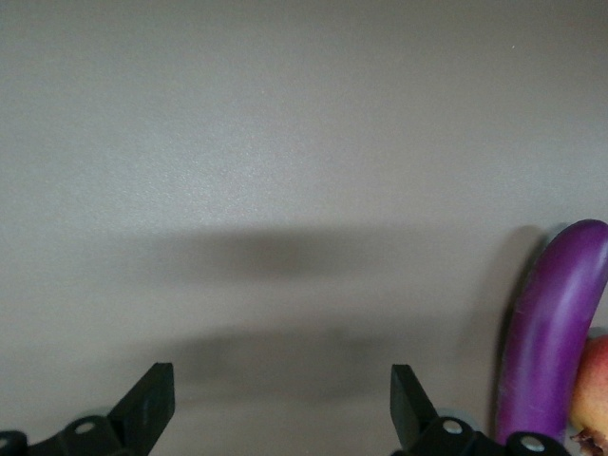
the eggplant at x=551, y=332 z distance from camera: 22 centimetres
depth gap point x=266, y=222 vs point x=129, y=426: 10 centimetres
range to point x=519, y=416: 23 centimetres
